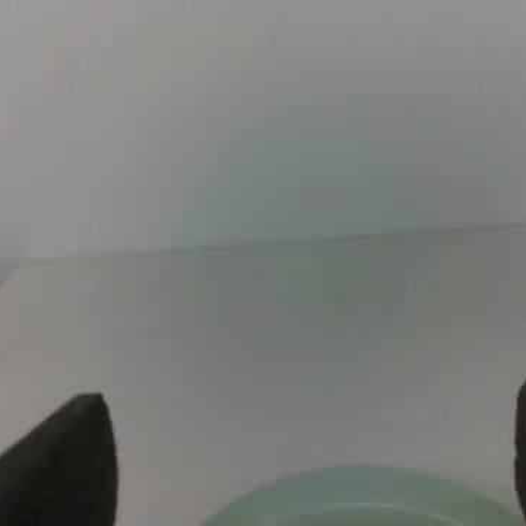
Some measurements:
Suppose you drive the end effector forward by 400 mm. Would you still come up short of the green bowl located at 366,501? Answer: no
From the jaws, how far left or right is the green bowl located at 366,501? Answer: 3.1 cm to the right
